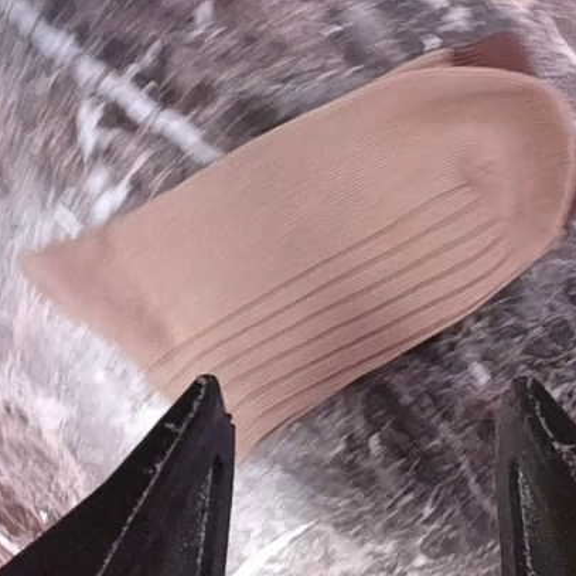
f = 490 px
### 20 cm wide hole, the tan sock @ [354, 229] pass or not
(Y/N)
Y

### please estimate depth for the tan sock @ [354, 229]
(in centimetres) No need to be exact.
around 14 cm

